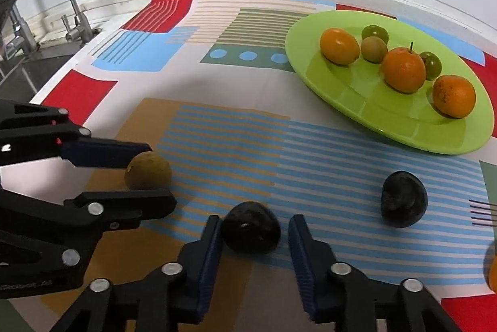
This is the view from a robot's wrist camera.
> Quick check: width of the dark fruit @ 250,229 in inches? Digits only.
1.0
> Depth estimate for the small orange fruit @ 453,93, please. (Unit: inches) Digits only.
5.5
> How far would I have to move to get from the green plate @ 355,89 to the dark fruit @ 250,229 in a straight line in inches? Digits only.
5.5
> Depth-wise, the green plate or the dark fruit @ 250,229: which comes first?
dark fruit
